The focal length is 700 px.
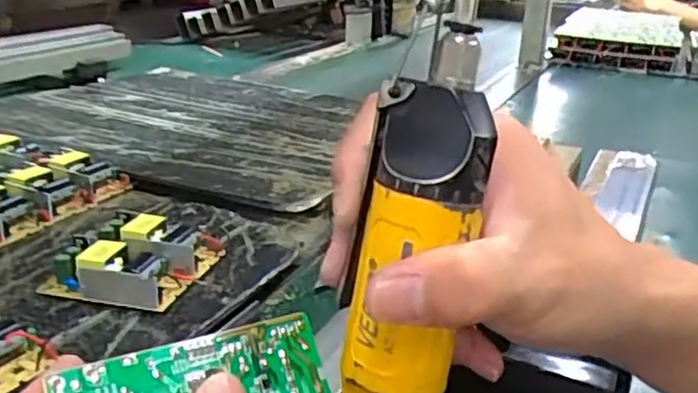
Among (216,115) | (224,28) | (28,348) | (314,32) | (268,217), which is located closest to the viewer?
(28,348)

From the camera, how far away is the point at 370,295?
7.60 inches

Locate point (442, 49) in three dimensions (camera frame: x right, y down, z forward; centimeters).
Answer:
(2.7, -4.3, 20.4)

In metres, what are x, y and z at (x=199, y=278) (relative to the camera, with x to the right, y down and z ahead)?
(-0.098, 0.054, 0.460)

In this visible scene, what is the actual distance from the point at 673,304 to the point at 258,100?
2.283 feet

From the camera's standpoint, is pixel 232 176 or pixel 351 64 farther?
pixel 351 64

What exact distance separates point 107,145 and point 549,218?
0.53 m

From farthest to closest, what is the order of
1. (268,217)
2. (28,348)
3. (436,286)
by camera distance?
(268,217), (28,348), (436,286)

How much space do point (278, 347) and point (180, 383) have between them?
36mm

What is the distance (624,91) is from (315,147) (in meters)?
0.69

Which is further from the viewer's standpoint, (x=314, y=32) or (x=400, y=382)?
(x=314, y=32)

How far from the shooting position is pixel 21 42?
87.9 centimetres

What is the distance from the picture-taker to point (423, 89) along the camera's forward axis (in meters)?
0.21

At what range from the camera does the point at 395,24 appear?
1.45 metres

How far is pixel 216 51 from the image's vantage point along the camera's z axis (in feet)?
3.96

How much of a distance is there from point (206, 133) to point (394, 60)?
79.1 centimetres

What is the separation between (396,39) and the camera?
146.0 centimetres

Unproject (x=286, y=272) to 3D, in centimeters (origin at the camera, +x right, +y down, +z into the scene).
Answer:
(-4.4, 5.4, 49.7)

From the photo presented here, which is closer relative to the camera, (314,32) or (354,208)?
(354,208)

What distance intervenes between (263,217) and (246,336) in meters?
0.36

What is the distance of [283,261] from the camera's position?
488 millimetres

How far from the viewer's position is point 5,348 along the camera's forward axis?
358 mm

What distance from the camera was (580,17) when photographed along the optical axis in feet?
5.02
